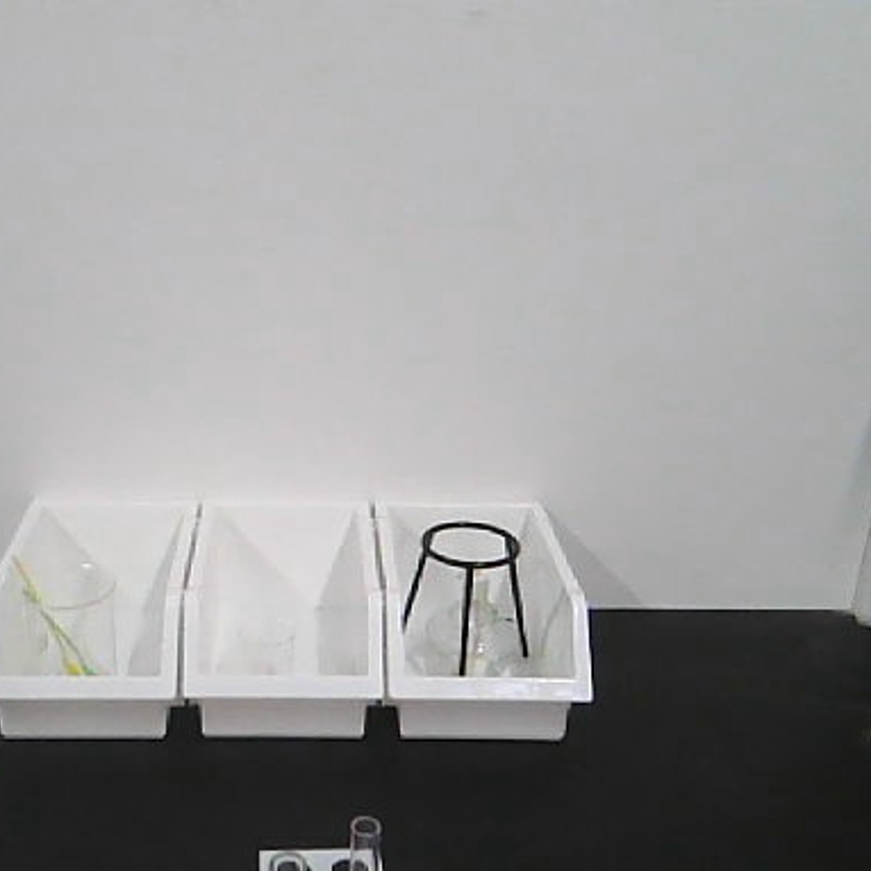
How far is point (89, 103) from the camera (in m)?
0.907
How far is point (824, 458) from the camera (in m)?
1.032
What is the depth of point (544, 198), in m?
0.937
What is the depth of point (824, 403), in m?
1.011
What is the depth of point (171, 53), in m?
0.893
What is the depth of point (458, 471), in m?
1.031
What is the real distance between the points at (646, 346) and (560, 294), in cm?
9.3
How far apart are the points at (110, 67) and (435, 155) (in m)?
0.273
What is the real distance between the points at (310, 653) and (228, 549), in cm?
13.3
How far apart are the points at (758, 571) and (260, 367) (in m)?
0.521
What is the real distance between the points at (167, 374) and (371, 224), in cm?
22.2
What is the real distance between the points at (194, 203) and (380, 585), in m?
0.356
